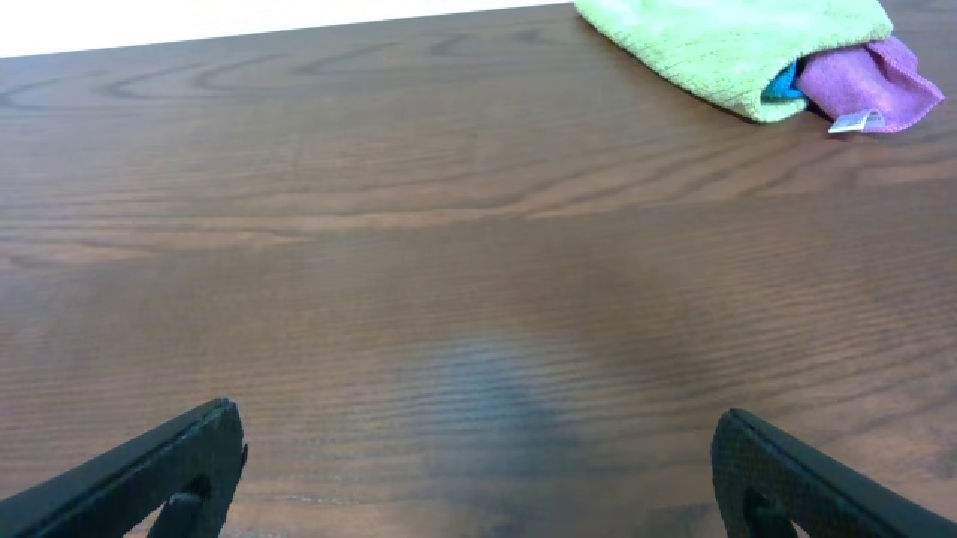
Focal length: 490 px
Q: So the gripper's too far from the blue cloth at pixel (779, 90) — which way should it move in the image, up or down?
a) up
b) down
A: a)
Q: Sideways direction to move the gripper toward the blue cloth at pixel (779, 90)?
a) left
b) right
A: b)
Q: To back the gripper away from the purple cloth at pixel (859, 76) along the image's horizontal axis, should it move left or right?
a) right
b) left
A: b)
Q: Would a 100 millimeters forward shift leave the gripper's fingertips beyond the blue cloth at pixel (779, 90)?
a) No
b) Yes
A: a)
